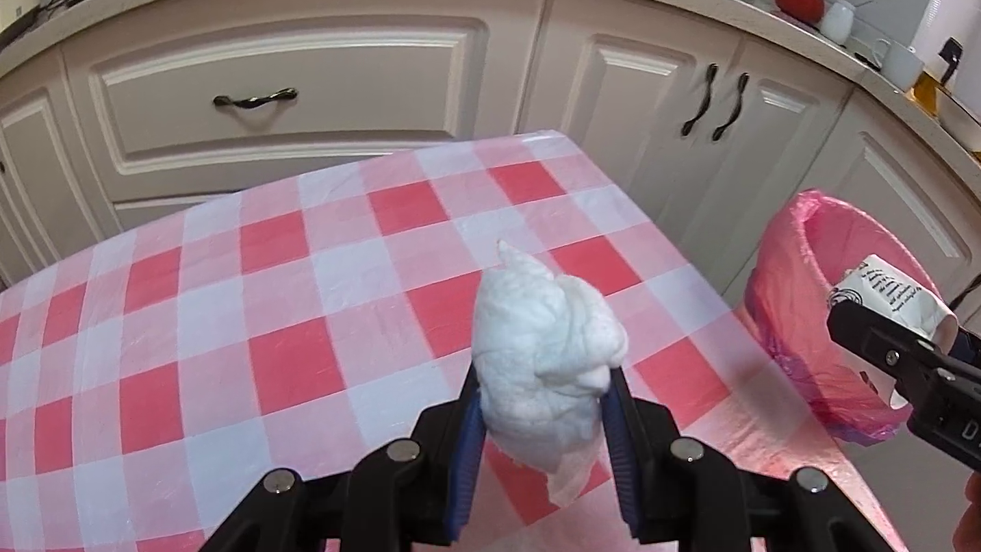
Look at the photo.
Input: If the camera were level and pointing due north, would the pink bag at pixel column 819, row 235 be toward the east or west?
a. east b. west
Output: a. east
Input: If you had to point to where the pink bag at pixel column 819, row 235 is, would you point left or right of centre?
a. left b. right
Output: b. right
